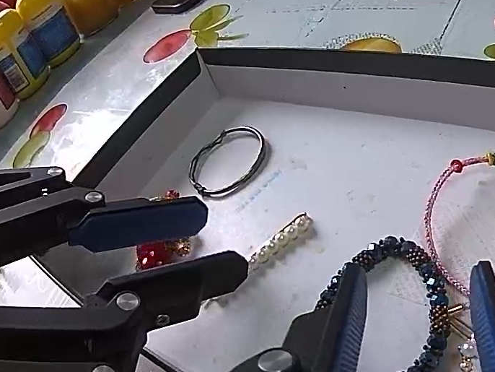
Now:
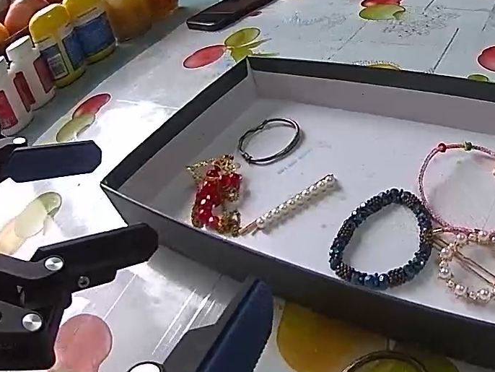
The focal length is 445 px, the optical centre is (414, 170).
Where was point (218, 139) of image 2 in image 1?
[168, 161]
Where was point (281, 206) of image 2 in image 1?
hidden
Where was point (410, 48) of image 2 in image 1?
[410, 12]
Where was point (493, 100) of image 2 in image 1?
out of view
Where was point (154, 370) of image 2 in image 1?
on the gripper
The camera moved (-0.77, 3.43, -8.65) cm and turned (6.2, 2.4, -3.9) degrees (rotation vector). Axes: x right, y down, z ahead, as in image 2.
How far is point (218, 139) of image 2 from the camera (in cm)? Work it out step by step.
Match in image 1: (168, 161)
Lens distortion: too large to triangulate
Depth by eye ≈ 32.8 cm
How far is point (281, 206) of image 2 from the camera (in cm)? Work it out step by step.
Match in image 1: hidden, so can't triangulate
Depth by eye ≈ 25.9 cm
